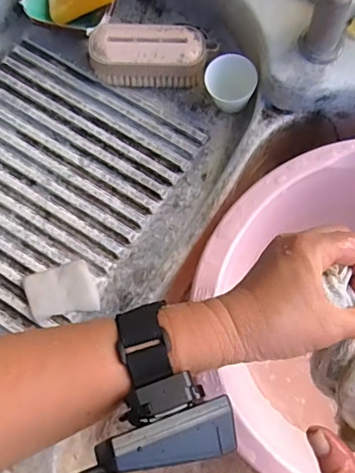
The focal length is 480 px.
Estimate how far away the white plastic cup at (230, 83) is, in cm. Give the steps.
Edge pixels: (230, 53), (230, 113)
Physical size parallel to the image plane: about 6.4 cm
Size in the image = 113 - 53 = 60 px
Distance from the camera = focal length * physical size / size in the image = 480 * 6.4 / 60 = 51.2 cm
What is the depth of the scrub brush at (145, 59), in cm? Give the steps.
Edge pixels: (87, 46), (218, 50)
Physical size parallel to the image plane: about 14.0 cm
Size in the image = sqrt((218 - 87)^2 + (50 - 46)^2) = 131 px
Distance from the camera = focal length * physical size / size in the image = 480 * 14.0 / 131 = 51.3 cm
